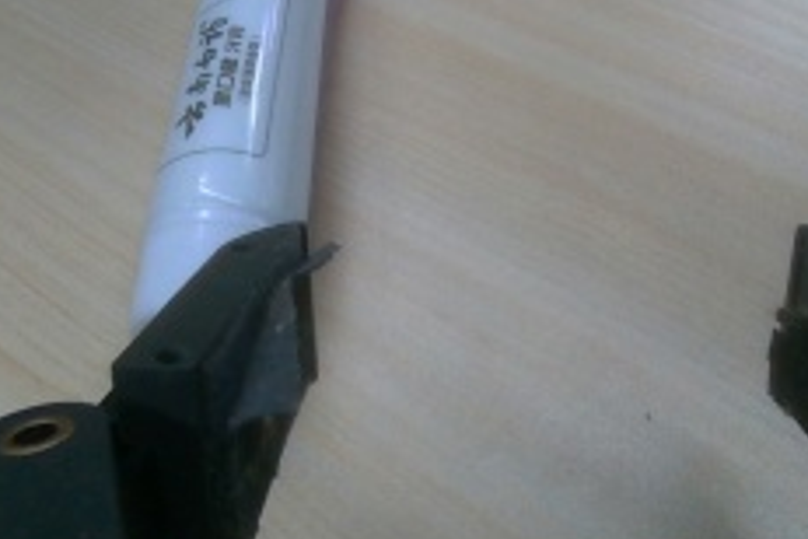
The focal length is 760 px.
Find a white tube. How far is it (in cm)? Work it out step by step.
Position in the image: (239, 145)
Edge pixels: (190, 50), (316, 79)
Size in pixels = sqrt((316 - 190)^2 + (79 - 50)^2) = 129 px
Physical size ≈ 2.6 cm
Depth = focal length * physical size / size in pixels = 760 * 2.6 / 129 = 15.3 cm
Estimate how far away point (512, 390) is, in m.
0.144
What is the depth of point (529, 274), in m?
0.157
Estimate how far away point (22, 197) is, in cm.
17.8
